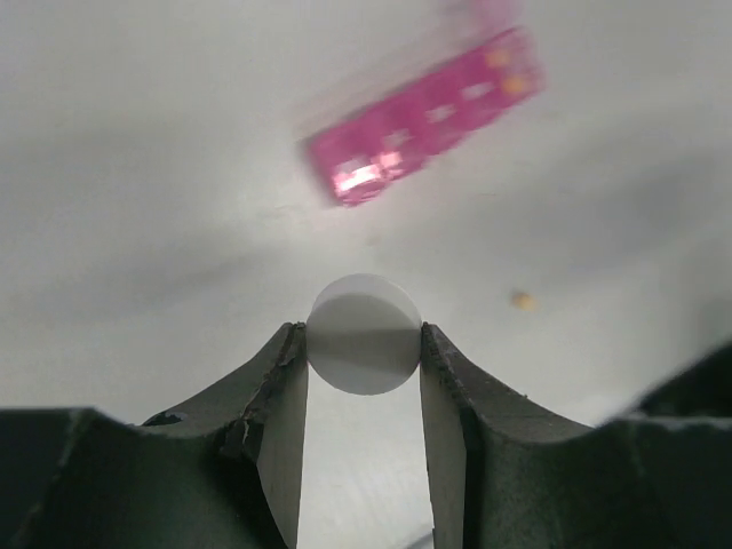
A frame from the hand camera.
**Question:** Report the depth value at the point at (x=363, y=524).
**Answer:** 28.7 cm.

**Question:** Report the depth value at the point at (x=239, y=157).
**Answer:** 23.1 cm.

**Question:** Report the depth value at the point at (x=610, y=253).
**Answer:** 33.0 cm.

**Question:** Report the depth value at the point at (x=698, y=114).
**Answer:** 34.3 cm.

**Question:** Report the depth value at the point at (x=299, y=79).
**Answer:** 23.6 cm.

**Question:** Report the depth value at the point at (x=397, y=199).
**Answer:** 26.5 cm.

